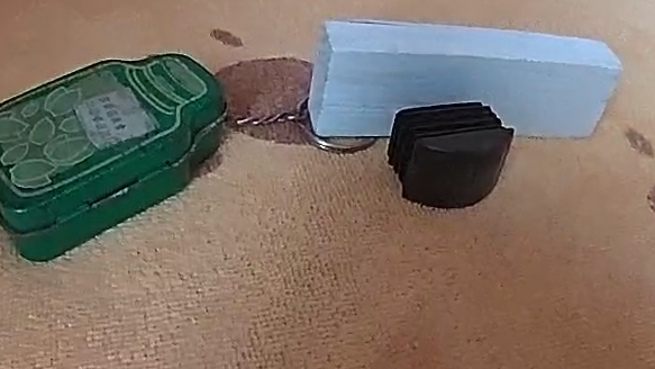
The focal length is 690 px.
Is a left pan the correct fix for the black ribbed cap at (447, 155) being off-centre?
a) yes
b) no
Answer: b) no
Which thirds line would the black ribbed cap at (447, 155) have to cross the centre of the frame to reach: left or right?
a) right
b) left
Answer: b) left
